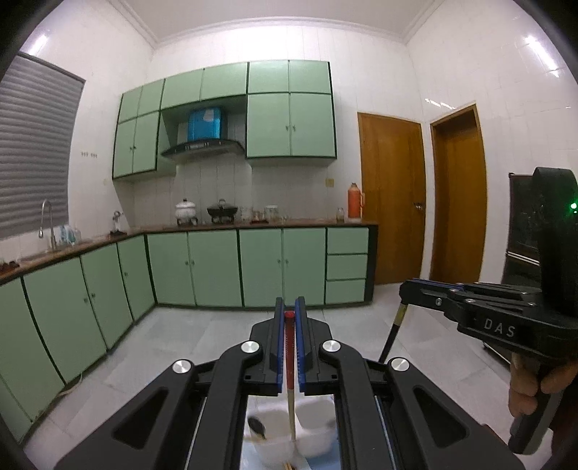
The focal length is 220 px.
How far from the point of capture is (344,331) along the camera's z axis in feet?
5.206

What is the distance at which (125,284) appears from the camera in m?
1.429

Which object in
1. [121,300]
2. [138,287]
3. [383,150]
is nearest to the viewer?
[121,300]

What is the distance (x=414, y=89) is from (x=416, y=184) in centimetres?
134.6

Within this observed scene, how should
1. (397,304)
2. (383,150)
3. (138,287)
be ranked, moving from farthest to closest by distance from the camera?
(383,150)
(397,304)
(138,287)

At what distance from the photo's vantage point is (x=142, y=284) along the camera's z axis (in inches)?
66.48

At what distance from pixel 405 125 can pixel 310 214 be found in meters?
1.645

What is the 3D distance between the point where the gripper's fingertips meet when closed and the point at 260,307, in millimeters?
1898

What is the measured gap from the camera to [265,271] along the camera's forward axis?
186.6 cm

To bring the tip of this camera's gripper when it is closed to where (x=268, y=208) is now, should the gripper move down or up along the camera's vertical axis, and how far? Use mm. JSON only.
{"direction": "up", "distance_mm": 352}

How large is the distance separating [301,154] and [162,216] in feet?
5.645

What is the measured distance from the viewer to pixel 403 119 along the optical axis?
2.118m

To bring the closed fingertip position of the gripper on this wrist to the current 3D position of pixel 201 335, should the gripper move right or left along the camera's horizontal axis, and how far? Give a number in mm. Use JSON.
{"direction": "left", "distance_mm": 676}

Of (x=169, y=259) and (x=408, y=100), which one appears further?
(x=408, y=100)

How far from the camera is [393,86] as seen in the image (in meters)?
2.023

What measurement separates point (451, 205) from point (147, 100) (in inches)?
142.45

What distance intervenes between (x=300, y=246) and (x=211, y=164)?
134.1cm

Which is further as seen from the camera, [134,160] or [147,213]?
[147,213]

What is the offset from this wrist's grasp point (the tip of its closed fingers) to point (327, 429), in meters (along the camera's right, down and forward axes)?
(0.059, 0.252, 0.124)

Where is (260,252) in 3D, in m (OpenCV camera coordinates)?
(-0.240, 0.055, 1.833)

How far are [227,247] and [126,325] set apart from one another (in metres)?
1.116

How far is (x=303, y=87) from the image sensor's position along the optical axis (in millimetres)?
1642

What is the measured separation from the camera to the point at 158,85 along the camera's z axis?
1.560 metres

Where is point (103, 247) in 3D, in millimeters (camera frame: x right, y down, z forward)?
(-1334, 11, 1176)

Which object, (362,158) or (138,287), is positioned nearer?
(138,287)

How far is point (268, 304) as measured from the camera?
1.931m

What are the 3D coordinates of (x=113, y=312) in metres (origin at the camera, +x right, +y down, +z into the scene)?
(-1.309, 0.499, 1.210)
